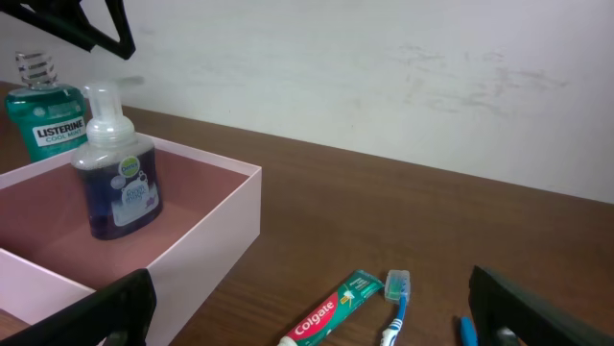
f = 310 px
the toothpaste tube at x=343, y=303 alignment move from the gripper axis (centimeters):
right: 3.6; down: 15.6
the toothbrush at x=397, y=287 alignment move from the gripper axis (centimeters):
right: 9.2; down: 16.3
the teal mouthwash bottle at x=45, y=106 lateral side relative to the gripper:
left
